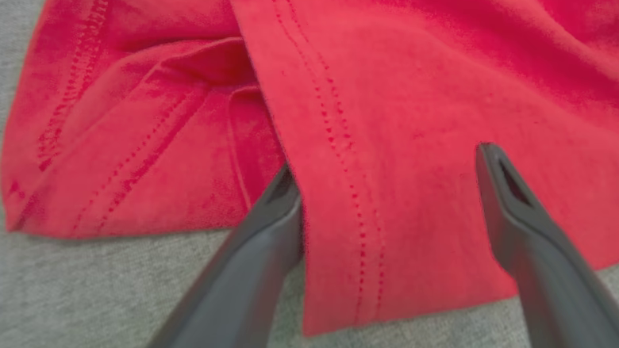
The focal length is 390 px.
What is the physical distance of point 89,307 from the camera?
0.108m

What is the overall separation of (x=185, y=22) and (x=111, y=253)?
0.069 meters

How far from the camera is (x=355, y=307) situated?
0.102 meters

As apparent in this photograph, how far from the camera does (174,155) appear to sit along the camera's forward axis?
0.117m

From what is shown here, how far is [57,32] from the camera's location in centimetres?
12.5

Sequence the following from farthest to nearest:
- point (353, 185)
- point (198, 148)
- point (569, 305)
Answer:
point (198, 148)
point (353, 185)
point (569, 305)

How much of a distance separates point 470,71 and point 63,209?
0.120 m

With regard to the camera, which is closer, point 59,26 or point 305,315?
point 305,315

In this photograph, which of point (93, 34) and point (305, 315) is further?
point (93, 34)

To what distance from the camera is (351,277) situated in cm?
9.8

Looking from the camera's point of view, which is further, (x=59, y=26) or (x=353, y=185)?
(x=59, y=26)

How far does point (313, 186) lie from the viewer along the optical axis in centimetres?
9.4

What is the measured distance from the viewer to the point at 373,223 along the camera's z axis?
3.87 inches

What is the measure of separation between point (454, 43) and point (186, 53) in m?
0.087

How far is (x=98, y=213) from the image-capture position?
4.28 inches

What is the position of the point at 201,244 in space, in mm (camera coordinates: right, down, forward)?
(-29, 19, 117)

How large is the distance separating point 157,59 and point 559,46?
13.6cm

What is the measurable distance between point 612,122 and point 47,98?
191 millimetres

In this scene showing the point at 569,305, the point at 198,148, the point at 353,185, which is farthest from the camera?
the point at 198,148

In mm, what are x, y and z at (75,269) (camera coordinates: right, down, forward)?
(-57, 24, 111)

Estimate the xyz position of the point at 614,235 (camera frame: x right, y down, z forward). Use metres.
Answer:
(0.103, 0.022, 0.116)

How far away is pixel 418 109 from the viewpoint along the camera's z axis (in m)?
0.112

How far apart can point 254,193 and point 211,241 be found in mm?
18
